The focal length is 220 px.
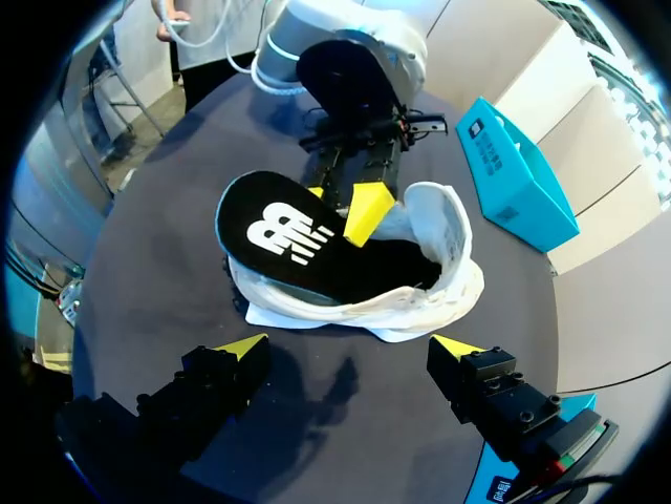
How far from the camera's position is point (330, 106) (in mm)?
151

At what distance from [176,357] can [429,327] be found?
0.902 feet

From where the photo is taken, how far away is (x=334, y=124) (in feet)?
0.563

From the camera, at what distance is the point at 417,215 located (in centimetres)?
15.6

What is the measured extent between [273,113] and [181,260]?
12.04 inches

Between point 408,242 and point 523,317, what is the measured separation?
1.161 ft

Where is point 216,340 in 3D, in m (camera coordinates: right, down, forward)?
(-0.136, 0.084, 0.185)

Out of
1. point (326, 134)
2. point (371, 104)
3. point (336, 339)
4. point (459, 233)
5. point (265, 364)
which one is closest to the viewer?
point (265, 364)

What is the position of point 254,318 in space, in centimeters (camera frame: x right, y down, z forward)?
(-9.5, 6.0, 20.1)

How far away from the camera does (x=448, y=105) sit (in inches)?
24.87

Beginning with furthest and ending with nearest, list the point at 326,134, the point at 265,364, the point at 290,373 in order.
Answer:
the point at 290,373 → the point at 326,134 → the point at 265,364

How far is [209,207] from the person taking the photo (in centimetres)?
23.4

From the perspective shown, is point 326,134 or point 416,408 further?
point 416,408

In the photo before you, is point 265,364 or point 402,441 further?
point 402,441

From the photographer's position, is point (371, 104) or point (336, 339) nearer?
point (371, 104)

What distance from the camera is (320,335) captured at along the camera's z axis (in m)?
0.221

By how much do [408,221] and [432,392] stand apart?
21.5 centimetres

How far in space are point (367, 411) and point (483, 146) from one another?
56.6 centimetres

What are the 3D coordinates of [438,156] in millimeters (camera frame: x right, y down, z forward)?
(196, -223, 423)

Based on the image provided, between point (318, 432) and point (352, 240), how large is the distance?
20.0 cm

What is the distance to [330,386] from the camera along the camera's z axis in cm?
20.3

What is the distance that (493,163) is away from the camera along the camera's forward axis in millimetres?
373

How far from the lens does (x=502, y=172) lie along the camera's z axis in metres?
0.344
